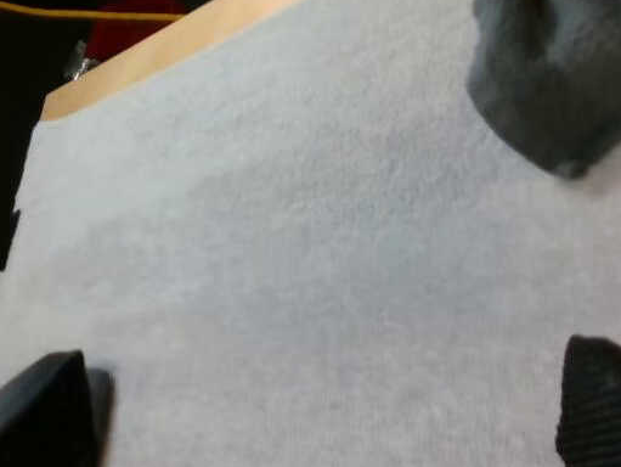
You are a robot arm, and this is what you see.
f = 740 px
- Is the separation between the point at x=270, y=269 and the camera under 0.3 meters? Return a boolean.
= false
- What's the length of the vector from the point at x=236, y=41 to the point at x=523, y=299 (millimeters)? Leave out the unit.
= 360
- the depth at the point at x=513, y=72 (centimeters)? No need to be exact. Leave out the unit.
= 37
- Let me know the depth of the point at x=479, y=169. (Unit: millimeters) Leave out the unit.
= 420
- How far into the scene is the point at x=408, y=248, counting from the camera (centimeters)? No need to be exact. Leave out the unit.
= 43
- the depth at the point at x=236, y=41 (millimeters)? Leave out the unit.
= 626
